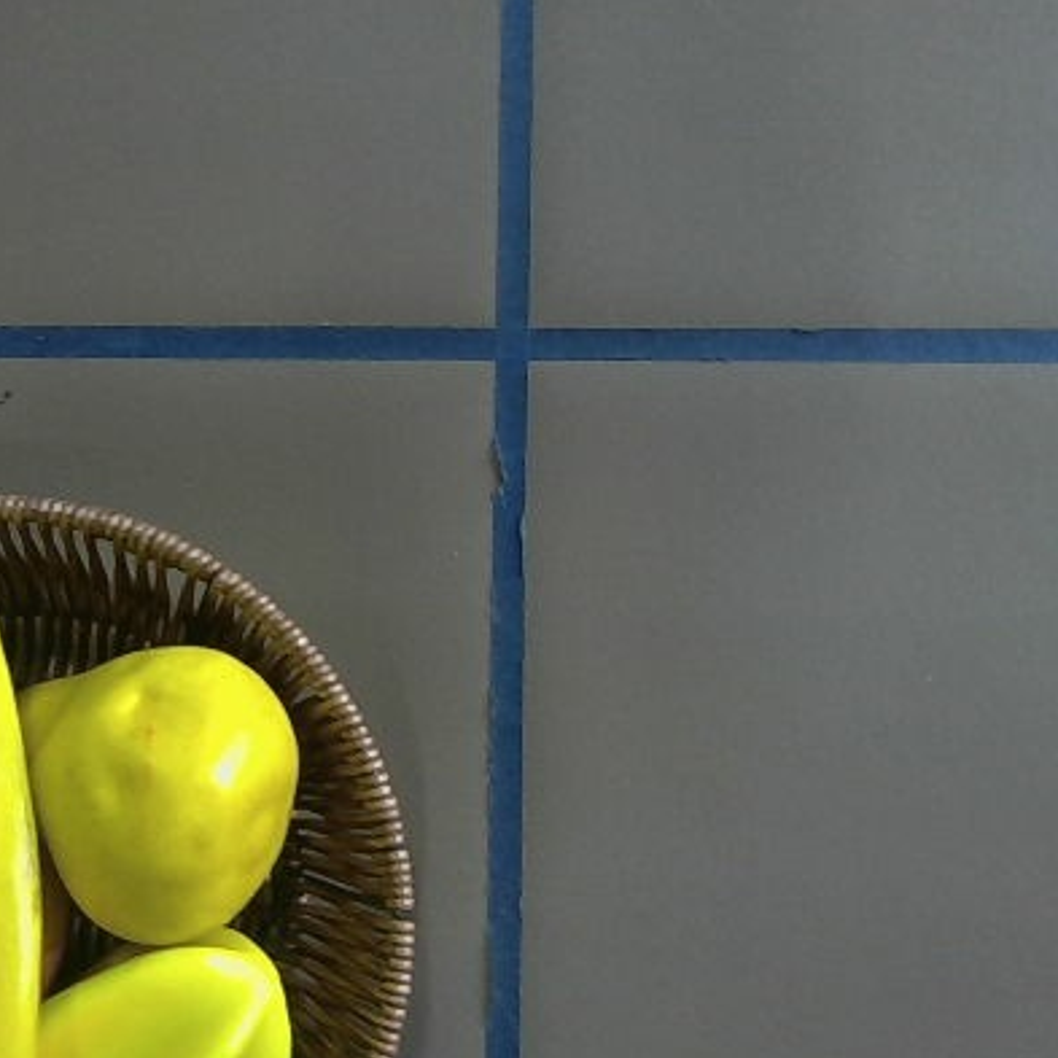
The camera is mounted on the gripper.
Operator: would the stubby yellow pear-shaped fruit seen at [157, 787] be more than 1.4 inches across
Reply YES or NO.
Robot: YES.
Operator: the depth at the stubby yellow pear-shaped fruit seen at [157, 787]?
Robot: Somewhere near 11.9 inches.
